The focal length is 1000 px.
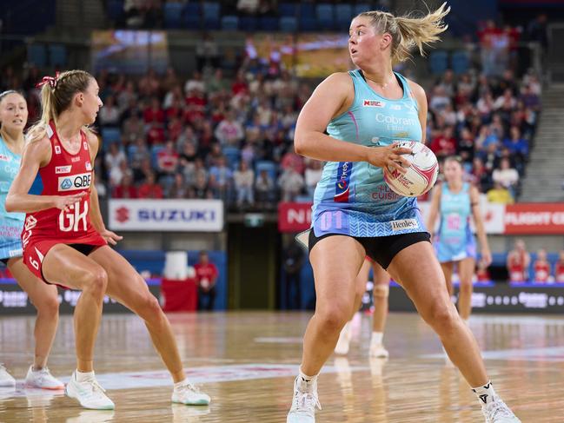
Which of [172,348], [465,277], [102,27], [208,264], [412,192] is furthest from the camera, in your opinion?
[102,27]

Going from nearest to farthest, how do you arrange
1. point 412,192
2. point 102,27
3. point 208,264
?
point 412,192, point 208,264, point 102,27

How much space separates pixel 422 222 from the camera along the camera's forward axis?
5559 millimetres

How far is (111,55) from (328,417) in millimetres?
20497

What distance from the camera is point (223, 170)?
22734 mm

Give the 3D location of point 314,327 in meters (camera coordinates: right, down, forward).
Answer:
(0.16, 0.59, 5.12)

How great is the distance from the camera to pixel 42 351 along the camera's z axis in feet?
24.3

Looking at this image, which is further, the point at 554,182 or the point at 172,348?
the point at 554,182

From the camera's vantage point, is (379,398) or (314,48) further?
(314,48)

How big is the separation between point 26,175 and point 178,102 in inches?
763

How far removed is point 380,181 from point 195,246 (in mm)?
17445

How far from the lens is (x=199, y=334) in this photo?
13.5m

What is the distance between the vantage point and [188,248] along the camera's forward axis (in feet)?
73.9

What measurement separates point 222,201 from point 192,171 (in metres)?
1.11

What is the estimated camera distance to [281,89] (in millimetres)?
25344

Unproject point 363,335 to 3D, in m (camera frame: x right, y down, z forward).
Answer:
(1.10, 1.67, 13.45)

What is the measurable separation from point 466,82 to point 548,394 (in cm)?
1924

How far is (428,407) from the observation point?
21.0 feet

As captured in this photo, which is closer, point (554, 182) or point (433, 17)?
point (433, 17)

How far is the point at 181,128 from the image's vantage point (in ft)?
80.4

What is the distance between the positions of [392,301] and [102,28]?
11758mm

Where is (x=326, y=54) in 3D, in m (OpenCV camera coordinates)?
(1.12, -3.97, 25.22)

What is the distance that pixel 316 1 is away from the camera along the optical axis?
27938 mm
